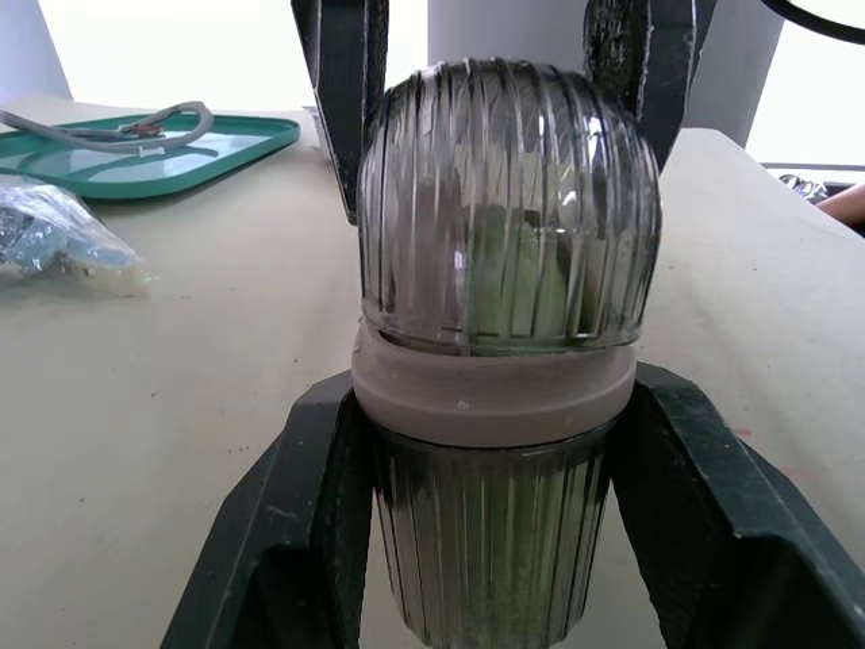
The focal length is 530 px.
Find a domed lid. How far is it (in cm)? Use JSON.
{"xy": [508, 222], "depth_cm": 6.1}
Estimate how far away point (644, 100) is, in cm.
8.1
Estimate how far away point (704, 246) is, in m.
0.305
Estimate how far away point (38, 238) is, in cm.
25.2
